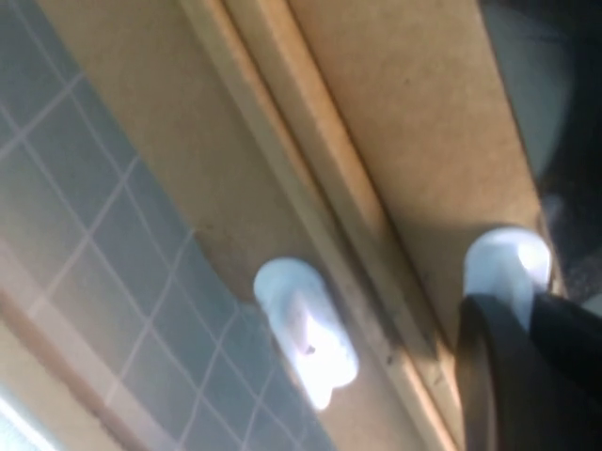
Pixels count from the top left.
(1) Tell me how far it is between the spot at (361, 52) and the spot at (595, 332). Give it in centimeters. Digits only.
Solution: 6.1
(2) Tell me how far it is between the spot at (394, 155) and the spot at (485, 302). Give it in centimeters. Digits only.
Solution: 3.5
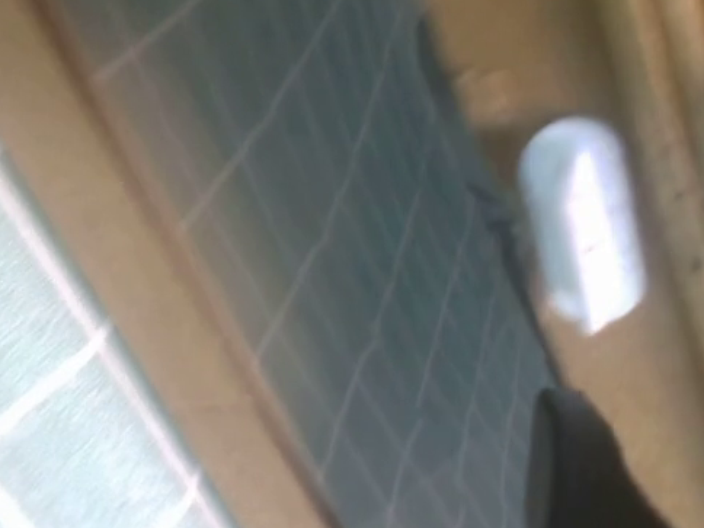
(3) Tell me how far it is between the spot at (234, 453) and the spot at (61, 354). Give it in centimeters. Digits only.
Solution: 5.0
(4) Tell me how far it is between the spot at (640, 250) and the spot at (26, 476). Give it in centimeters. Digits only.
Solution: 13.8
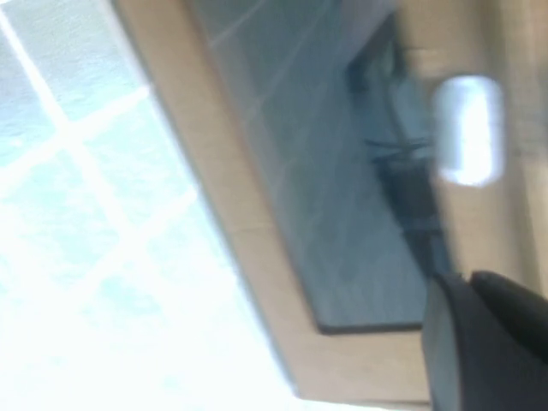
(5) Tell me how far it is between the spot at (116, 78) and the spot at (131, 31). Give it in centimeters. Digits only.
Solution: 2.0
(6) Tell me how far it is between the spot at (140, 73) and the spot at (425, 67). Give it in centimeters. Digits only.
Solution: 11.5
